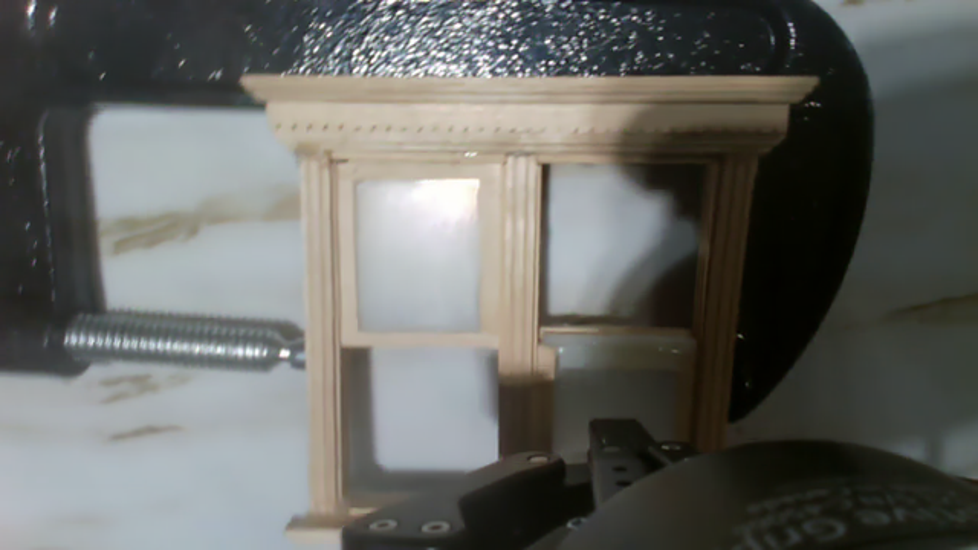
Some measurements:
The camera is 23.6 centimeters above the table.
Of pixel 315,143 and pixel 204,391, pixel 315,143 is higher.
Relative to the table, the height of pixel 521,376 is 2.4 centimeters.
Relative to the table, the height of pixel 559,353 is 2.1 centimeters.
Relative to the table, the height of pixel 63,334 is 1.9 centimeters.
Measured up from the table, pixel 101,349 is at 1.8 centimeters.
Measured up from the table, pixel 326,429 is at 2.8 centimeters.
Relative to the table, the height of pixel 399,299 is 1.9 centimeters.
